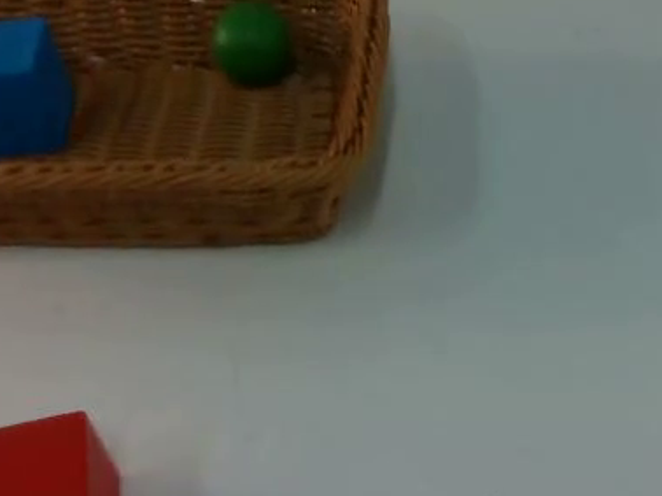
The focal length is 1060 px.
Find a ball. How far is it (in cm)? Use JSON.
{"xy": [254, 55], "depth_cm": 59.7}
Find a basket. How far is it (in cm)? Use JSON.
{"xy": [149, 186], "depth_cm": 49.4}
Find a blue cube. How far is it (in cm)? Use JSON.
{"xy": [2, 79], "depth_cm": 54.0}
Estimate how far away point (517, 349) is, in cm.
50.4
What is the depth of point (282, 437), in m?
0.476
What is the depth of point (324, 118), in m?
0.598
